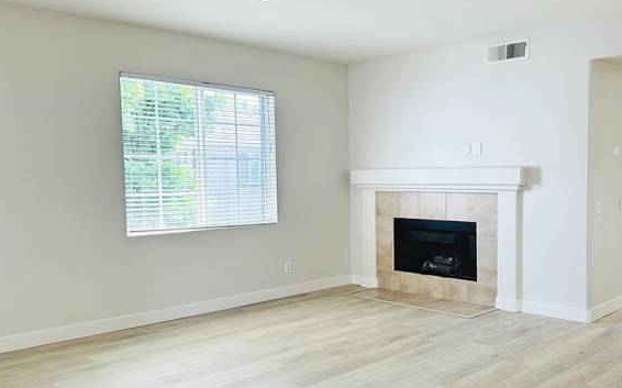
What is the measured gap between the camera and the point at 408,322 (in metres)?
4.90

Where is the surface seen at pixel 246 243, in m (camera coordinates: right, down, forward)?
(-0.66, 0.51, 5.82)

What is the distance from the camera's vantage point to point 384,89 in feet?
21.1

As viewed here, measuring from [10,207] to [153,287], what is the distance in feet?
4.46

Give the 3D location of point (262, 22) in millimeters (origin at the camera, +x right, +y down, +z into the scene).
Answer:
(-414, -1467, 4894)

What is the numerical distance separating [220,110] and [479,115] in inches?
101

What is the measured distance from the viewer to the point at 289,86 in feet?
20.4

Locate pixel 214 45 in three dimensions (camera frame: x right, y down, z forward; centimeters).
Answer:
(-93, -144, 557)

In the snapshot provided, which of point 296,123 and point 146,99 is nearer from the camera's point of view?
point 146,99

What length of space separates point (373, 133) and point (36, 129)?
3539 millimetres

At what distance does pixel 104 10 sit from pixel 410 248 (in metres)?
3.83

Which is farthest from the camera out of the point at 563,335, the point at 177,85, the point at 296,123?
the point at 296,123

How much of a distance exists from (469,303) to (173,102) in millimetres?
3450

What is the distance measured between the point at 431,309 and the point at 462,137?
5.80 ft

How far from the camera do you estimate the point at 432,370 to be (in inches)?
144

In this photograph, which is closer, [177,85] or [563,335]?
[563,335]

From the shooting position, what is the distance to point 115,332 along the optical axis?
191 inches

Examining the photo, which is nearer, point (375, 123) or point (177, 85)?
point (177, 85)

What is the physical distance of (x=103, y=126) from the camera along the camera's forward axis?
484 cm

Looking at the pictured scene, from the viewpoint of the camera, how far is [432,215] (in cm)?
593

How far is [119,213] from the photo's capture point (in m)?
4.92

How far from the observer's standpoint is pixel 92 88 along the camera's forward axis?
479 centimetres

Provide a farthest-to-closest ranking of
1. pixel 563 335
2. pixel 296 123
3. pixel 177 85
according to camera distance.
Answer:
1. pixel 296 123
2. pixel 177 85
3. pixel 563 335
